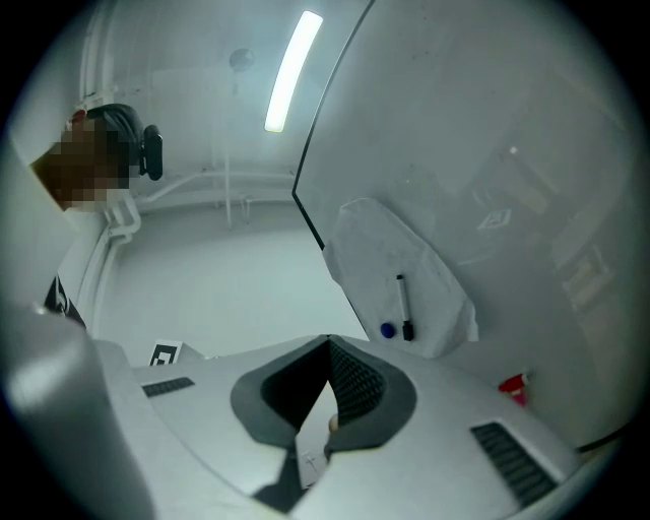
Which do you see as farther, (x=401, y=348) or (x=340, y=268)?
(x=340, y=268)

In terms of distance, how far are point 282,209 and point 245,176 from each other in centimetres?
83.3

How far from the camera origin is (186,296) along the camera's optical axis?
125.4 cm

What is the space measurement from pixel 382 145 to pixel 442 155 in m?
0.11

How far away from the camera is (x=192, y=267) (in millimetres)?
1441

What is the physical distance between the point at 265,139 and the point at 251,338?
2.42 metres

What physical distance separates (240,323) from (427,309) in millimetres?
1599

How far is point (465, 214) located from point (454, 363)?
0.20 m

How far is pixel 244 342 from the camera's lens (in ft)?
4.05

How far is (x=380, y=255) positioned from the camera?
25.4 cm

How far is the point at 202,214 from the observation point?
189.4cm

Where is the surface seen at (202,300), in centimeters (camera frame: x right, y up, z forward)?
(-127.8, -41.2, 130.3)

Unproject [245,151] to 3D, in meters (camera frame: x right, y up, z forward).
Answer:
(-1.111, 1.481, 1.694)

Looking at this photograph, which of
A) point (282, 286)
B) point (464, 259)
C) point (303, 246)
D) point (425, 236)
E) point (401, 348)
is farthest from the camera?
point (303, 246)

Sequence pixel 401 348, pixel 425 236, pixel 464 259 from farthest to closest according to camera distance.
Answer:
1. pixel 401 348
2. pixel 425 236
3. pixel 464 259

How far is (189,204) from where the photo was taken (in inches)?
73.56

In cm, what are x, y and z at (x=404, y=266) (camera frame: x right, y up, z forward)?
(11.9, -1.0, 21.9)

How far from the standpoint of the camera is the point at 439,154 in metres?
0.15

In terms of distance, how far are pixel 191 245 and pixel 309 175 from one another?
6.639 feet

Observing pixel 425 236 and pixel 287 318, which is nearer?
pixel 425 236

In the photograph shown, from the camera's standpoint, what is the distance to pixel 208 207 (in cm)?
201.0

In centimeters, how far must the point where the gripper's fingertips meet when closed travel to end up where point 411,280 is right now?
17.2

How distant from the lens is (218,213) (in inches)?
79.05

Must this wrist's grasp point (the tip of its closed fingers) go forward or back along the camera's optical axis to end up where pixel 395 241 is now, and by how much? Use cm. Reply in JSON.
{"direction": "forward", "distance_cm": 11.7}

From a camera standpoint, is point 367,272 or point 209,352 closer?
point 367,272

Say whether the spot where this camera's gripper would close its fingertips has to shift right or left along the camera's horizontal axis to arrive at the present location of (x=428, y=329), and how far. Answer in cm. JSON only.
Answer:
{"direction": "right", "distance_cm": 15.8}

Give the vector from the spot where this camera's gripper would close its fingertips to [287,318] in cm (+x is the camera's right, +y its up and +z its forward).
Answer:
(-39.6, -55.4, 140.9)
